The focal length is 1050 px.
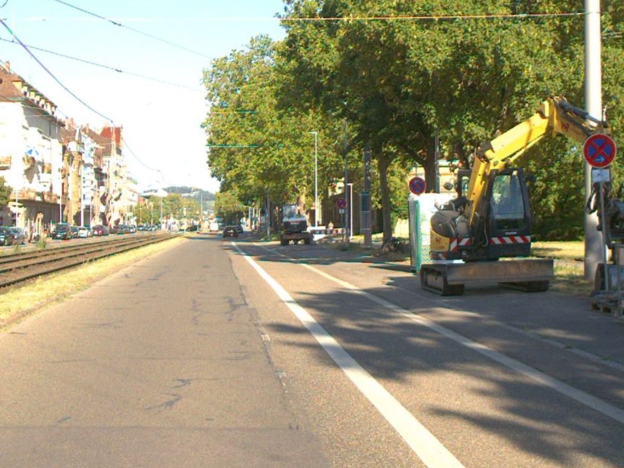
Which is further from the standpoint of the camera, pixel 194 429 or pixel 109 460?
pixel 194 429

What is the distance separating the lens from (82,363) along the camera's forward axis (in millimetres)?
11679

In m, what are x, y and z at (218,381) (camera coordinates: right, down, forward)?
(-0.93, 1.40, 10.48)

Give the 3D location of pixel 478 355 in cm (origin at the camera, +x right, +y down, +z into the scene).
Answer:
(210, 147, 1354)

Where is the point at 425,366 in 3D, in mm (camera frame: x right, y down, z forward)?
(1299, 1441, 12231)

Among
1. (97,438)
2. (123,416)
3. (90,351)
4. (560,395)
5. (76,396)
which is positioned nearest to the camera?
(97,438)

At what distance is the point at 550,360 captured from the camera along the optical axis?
42.5ft

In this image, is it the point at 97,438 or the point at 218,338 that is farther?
the point at 218,338

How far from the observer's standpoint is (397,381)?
1092 cm

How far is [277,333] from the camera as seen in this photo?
15083mm

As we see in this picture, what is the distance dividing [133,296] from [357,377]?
39.2 feet

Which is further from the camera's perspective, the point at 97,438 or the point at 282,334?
the point at 282,334

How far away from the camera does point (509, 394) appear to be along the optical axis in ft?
33.9

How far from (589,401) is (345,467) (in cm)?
413

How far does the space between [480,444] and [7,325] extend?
8.99 meters

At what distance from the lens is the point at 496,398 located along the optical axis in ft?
33.1

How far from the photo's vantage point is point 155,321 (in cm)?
1677

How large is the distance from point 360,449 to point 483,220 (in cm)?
1670

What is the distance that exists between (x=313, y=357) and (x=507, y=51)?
65.5ft

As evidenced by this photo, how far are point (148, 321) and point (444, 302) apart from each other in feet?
22.5

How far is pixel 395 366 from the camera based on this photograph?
12087mm

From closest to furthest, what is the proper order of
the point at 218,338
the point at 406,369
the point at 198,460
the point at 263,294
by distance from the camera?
the point at 198,460 < the point at 406,369 < the point at 218,338 < the point at 263,294

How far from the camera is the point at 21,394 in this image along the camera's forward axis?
9451 millimetres
